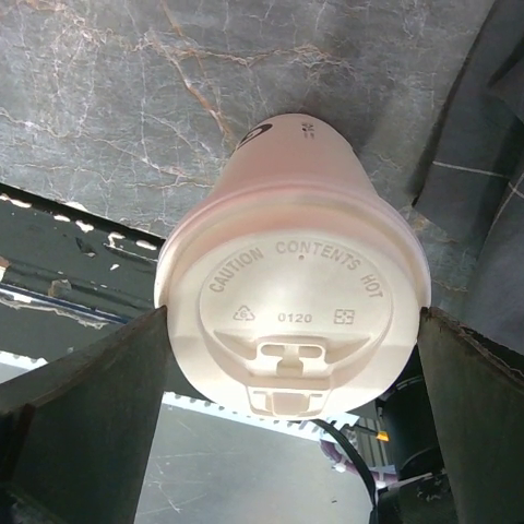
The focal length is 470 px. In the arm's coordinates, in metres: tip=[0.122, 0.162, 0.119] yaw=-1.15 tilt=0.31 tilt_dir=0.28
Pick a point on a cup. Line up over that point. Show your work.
Cup: pixel (293, 288)
Where the gripper would land: (294, 316)
Error right in the image ~ 0.000 m
Error up in the image ~ 0.017 m
Image right, in the arm's axes = (cos(yaw), sin(yaw)) = (cos(-1.15), sin(-1.15)) = (0.408, -0.913)
Image up, in the arm's axes = (-sin(yaw), cos(yaw)) = (0.913, 0.408)
Move = error right * image right + error up * image up = 0.000 * (0.408, -0.913) + 0.017 * (0.913, 0.408) = (0.016, 0.007) m
Goal = tip + move = (0.122, 0.162) + (0.016, 0.007) = (0.138, 0.169) m
Length of the move = sqrt(0.016**2 + 0.007**2) = 0.017 m
Lined up to begin with (within 0.02 m)? 0.017 < 0.02, so yes
